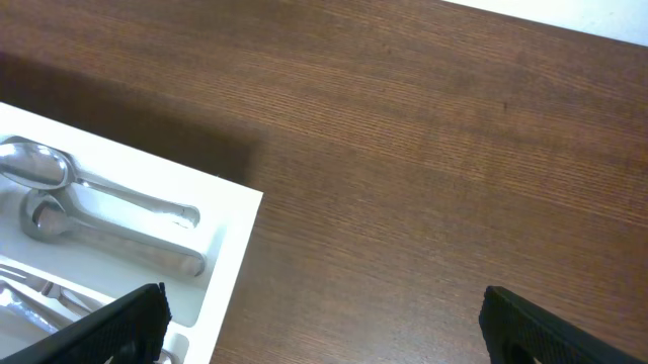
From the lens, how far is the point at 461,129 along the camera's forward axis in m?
0.283

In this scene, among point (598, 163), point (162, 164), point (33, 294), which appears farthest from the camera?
point (33, 294)

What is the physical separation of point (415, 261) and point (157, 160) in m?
0.224

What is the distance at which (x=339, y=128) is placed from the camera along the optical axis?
0.292 meters

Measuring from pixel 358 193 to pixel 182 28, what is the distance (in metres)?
0.227

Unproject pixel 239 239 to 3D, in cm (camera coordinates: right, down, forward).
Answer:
(-6.1, 4.3, 24.4)

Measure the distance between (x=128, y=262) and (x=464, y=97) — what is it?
33.6 centimetres

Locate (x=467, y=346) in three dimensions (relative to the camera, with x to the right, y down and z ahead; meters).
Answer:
(0.122, 0.138, 0.272)

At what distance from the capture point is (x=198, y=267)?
0.963ft

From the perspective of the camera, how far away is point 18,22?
323mm

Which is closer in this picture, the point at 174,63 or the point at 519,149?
the point at 519,149

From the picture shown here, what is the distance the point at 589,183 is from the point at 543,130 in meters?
0.057

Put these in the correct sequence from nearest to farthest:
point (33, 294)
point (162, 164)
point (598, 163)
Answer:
point (162, 164) → point (598, 163) → point (33, 294)

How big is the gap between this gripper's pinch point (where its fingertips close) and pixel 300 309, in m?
0.207

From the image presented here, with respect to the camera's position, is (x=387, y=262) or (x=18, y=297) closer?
(x=387, y=262)

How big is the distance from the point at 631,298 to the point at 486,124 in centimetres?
18.1

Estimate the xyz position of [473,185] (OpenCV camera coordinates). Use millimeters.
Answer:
(130, 4, 280)

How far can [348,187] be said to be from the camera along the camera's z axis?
0.946 ft

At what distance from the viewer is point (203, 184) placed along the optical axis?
0.808ft

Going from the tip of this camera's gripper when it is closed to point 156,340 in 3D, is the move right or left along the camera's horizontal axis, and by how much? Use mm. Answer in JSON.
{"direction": "left", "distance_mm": 45}

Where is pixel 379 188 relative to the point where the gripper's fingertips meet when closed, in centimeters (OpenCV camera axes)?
(5.1, -2.8, 19.1)

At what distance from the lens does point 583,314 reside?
266mm

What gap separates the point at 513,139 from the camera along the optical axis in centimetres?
27.9

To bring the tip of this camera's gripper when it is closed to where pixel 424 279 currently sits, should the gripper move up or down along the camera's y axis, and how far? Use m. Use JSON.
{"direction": "down", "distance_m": 0.049}

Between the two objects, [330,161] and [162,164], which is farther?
[330,161]

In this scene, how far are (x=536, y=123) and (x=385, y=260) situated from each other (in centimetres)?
17.4

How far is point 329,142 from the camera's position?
11.49 inches
